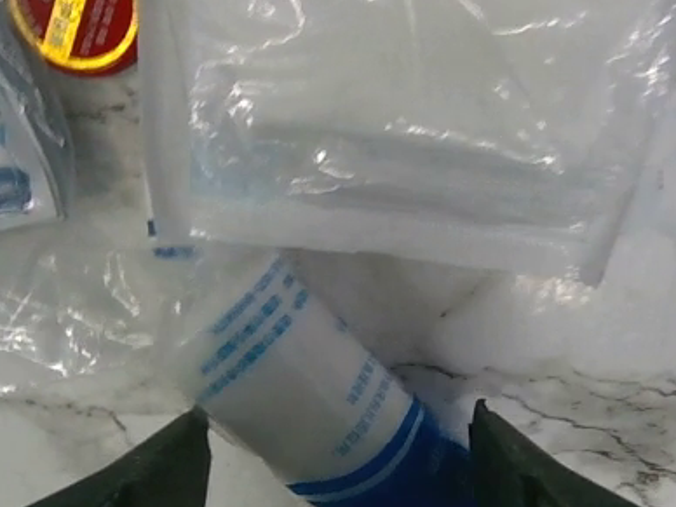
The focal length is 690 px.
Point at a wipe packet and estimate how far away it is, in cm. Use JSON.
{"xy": [419, 86], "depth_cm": 11.3}
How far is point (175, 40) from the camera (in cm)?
11.4
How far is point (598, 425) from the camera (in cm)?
16.4
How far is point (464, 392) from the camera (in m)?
0.160
